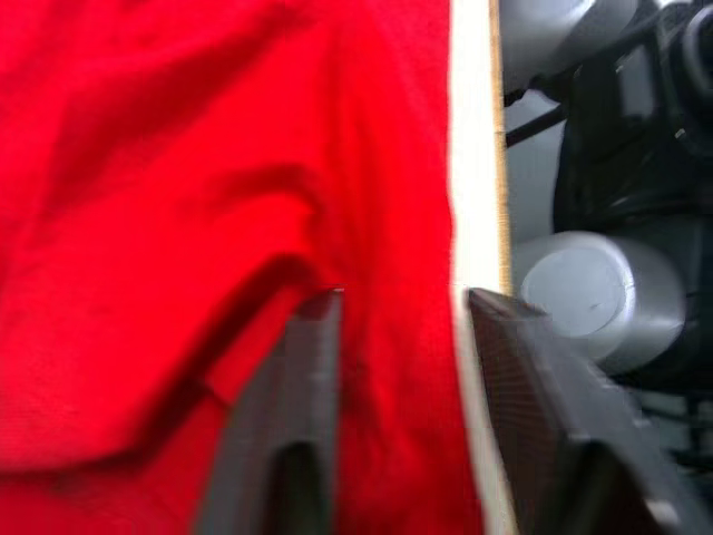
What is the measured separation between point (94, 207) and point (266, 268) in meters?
0.043

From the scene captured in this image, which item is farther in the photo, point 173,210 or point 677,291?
point 677,291

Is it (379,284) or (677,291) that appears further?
(677,291)

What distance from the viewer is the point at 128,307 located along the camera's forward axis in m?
0.090

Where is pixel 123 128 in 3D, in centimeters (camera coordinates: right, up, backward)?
(-5.4, 3.2, -10.1)

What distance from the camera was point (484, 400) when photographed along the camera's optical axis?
81 mm

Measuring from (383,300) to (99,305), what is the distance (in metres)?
0.060

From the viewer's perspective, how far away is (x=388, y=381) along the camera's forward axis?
0.089 metres

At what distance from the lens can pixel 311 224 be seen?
0.102 meters

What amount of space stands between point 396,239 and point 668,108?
0.286 m

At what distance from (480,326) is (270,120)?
2.78 inches

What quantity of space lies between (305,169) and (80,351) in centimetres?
6.1

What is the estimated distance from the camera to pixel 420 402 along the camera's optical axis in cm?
8.7

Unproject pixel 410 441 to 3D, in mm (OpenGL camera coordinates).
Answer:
(11, -35, -87)

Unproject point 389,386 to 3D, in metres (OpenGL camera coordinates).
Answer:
(0.007, -0.024, -0.089)

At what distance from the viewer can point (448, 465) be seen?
0.086m

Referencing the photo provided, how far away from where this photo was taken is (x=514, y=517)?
0.253 feet

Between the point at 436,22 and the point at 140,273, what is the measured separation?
10.2 centimetres

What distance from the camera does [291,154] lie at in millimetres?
106

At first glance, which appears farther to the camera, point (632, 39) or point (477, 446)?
point (632, 39)

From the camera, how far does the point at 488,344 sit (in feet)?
0.279
